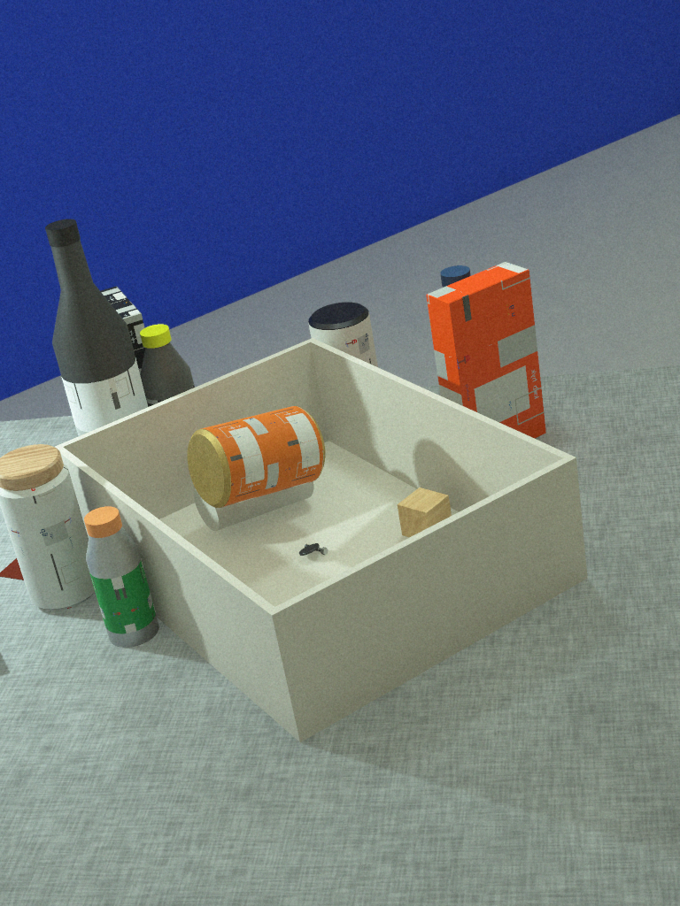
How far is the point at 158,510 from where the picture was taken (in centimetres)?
141.1

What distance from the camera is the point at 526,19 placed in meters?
4.646

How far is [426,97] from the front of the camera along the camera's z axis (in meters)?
4.489

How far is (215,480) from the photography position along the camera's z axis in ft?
4.137

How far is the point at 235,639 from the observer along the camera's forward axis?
3.635 ft

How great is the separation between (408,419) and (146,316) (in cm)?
285.2

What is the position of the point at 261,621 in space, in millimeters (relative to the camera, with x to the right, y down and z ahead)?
(-58, 126, 1044)

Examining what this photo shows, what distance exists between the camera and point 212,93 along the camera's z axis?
158.10 inches

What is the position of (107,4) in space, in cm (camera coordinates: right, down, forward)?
(-62.2, -120.0, 374.7)

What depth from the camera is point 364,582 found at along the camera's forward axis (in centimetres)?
106.3

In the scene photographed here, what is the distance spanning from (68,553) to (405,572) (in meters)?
0.352

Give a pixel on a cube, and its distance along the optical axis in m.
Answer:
(422, 510), 1.279 m

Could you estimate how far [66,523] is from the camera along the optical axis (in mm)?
1264

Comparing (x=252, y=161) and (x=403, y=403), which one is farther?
(x=252, y=161)

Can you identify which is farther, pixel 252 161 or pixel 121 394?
pixel 252 161

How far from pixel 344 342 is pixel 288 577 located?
312mm

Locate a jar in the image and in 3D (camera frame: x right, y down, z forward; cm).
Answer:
(45,526), at (-26.3, 6.6, 125.2)

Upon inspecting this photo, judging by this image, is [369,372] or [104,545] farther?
[369,372]

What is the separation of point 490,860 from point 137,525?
0.437m
